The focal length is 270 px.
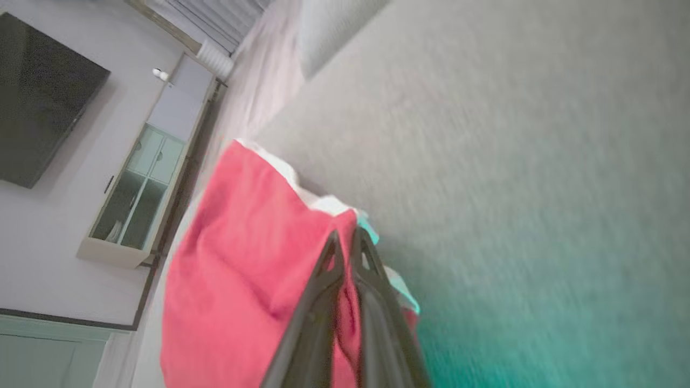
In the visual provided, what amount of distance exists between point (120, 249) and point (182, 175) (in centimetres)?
89.3

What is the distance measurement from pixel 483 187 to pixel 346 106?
148 mm

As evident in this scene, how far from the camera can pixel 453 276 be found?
4.72 inches

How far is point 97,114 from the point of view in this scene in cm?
213.5

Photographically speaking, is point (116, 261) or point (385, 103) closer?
point (385, 103)

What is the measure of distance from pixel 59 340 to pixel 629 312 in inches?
138.95

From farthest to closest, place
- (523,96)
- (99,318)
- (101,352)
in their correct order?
(101,352) > (99,318) > (523,96)

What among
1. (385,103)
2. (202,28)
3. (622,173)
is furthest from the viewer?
(202,28)

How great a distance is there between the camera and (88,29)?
2.27 metres

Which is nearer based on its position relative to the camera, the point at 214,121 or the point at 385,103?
the point at 385,103

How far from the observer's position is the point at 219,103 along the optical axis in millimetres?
2869

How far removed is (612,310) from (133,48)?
371.0 cm

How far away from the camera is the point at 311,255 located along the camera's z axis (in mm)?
138

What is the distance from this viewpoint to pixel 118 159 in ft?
7.06

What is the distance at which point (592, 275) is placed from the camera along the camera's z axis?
8.9cm

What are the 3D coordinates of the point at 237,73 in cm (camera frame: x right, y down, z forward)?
(-114.5, -151.4, 279.5)

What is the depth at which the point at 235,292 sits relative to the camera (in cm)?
15.1

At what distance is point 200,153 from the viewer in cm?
253.9

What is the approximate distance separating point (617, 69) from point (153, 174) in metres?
2.47

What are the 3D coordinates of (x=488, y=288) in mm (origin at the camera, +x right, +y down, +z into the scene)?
(59, 30, 109)

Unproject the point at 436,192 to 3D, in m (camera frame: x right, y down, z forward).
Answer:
(0.047, -0.012, 0.138)

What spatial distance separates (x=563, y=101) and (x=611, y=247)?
6.4 centimetres

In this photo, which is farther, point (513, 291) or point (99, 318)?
point (99, 318)
